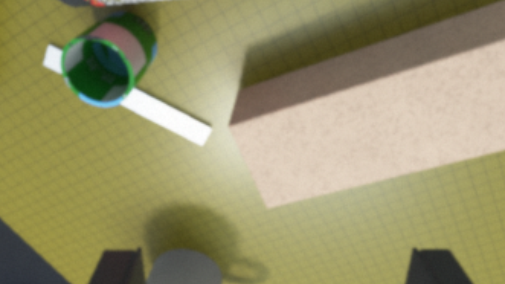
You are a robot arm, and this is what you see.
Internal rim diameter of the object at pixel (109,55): 3.8 centimeters
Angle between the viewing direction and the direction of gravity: 32 degrees
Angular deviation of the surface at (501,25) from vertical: 0 degrees
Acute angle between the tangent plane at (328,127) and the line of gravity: 90 degrees
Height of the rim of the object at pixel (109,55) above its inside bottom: 5.1 centimeters
